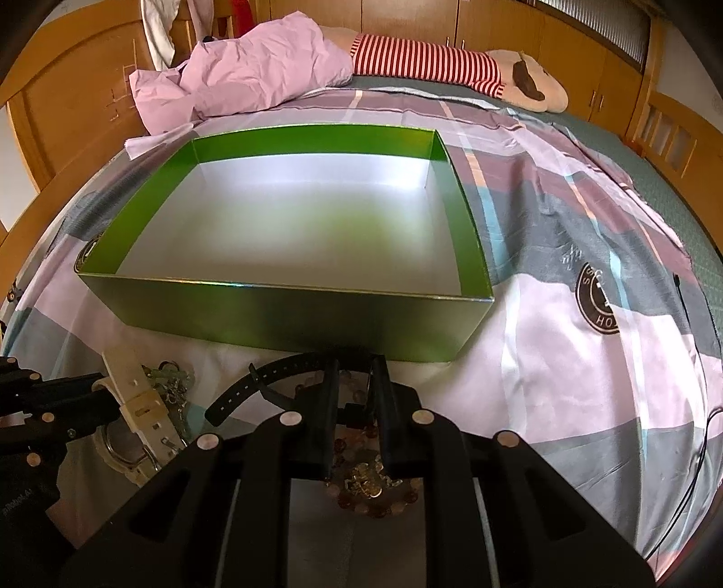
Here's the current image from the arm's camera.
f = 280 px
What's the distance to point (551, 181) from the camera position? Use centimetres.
32.4 cm
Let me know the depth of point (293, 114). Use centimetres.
46.0 cm
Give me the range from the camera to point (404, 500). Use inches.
4.8 in
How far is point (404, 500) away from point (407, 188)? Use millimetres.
283 mm
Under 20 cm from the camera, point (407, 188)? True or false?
false
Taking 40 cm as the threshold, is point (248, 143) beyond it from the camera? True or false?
false
